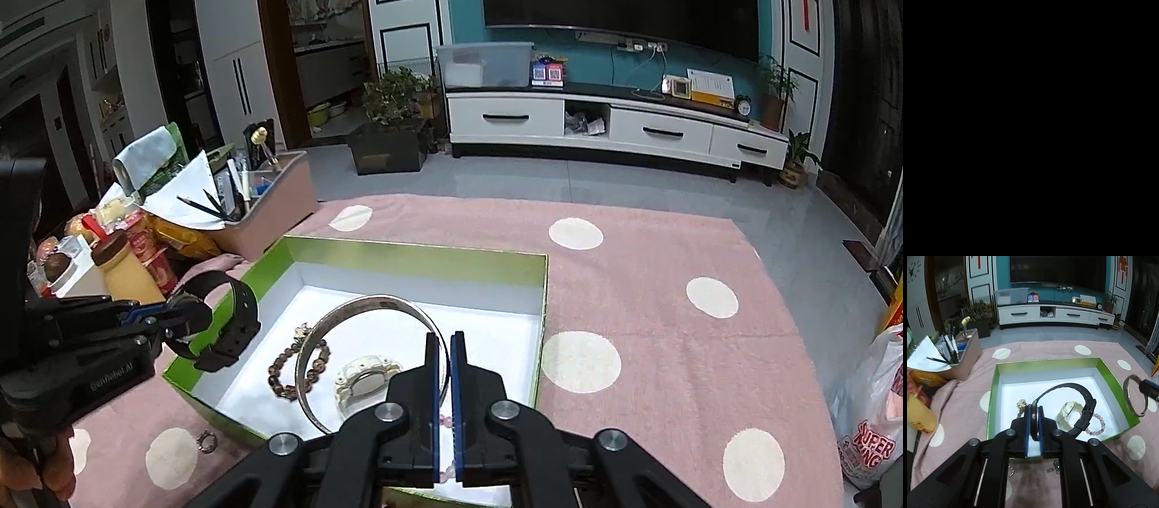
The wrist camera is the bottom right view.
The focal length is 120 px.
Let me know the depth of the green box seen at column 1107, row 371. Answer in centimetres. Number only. 26.1
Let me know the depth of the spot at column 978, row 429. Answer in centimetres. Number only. 23.0
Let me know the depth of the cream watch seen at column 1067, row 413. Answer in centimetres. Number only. 21.8
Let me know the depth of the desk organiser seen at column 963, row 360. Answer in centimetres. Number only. 30.6
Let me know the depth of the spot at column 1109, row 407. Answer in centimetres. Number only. 25.9
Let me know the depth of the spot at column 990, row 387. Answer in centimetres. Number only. 31.5
